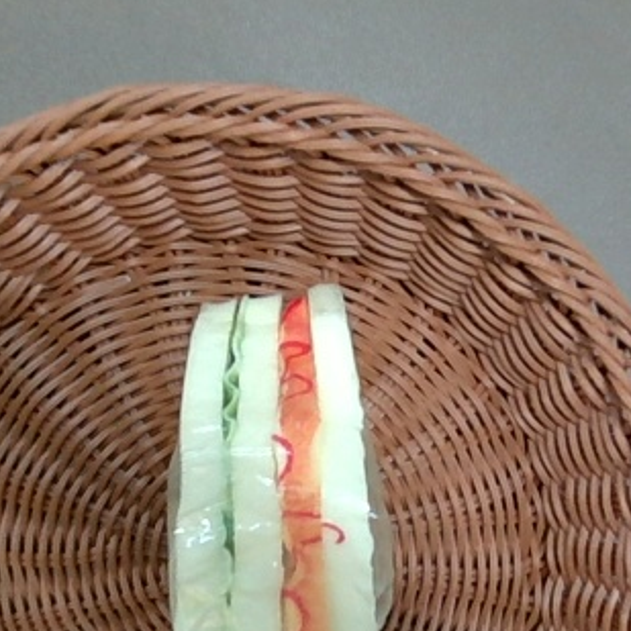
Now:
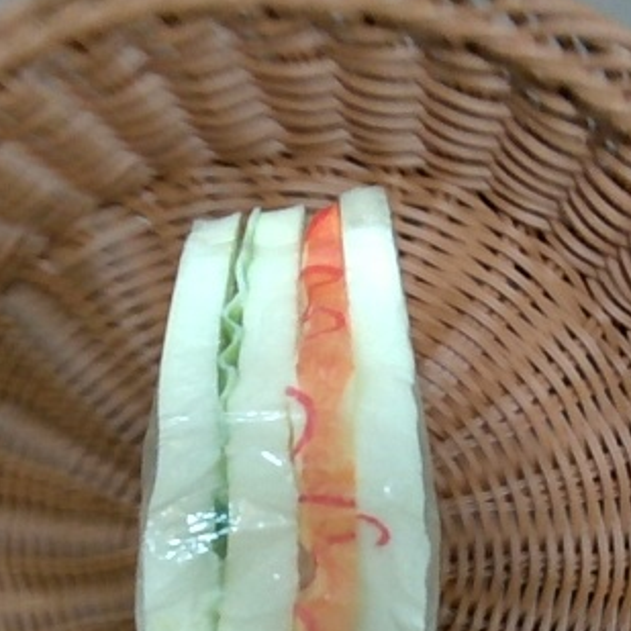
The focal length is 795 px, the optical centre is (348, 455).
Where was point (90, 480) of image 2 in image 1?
[65, 488]
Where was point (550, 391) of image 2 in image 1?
[446, 438]
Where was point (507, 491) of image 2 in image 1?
[408, 515]
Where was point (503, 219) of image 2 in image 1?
[417, 302]
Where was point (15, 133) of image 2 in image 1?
[38, 209]
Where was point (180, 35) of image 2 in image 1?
[180, 150]
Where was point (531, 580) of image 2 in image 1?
[424, 588]
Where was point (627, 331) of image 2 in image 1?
[508, 396]
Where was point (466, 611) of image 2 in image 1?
hidden
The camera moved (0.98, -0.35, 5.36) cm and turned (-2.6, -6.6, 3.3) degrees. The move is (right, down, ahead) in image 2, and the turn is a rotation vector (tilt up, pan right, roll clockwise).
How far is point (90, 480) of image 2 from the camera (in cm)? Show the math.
Same point in image 1: (65, 488)
Lens distortion: small
With the camera's turn undone = (65, 488) rotated by (2.6, 6.6, -3.3) degrees = (166, 464)
Shift in x = 166 − 90 = 76 px
Pixels from centre = 166 − 348 = -182 px
Depth = (focal length × move right − pixels from centre × move ahead) / shift = (795 × 0.98 − (-182) × 5.36) / 76 = (779.1 − (-975.52)) / 76 = 1754.62 / 76 = 23.1 cm
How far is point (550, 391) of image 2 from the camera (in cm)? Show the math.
Same point in image 1: (446, 438)
Lens distortion: small
With the camera's turn undone = (446, 438) rotated by (2.6, 6.6, -3.3) degrees = (539, 393)
Shift in x = 539 − 550 = -11 px
Pixels from centre = 539 − 348 = 191 px
Depth = (focal length × move right − pixels from centre × move ahead) / shift = (795 × 0.98 − 191 × 5.36) / (-11) = (779.1 − 1023.76) / (-11) = -244.66 / (-11) = 22.2 cm
